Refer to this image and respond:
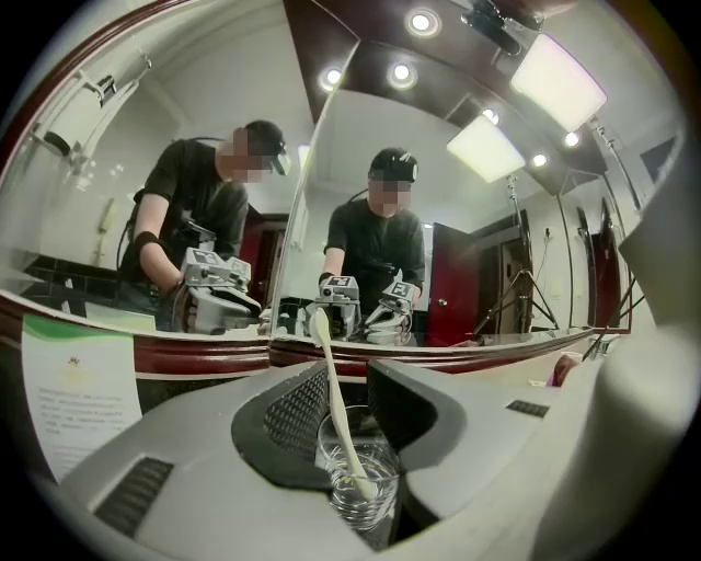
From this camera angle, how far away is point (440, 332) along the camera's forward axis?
5.157 ft

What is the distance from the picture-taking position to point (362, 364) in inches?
6.81

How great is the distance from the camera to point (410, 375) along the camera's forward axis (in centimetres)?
7.1

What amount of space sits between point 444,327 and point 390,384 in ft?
6.206

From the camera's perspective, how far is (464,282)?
1.668 m

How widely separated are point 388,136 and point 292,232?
4.468 feet

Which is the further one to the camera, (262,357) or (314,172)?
(314,172)

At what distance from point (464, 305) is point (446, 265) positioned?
51.6cm

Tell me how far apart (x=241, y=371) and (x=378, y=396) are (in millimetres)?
137

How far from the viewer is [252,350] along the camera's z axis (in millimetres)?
148

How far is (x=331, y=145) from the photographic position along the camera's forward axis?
1.175 meters

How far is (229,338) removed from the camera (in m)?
0.136

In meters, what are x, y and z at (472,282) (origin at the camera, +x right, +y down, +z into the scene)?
(1.504, 0.065, 1.686)

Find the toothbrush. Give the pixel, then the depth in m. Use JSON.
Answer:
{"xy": [334, 399], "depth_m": 0.123}

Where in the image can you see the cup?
(377, 482)

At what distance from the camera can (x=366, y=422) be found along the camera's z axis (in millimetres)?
120

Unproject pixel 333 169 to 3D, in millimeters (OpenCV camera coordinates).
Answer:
(-127, -1068, 1466)

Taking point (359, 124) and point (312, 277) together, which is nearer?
point (359, 124)
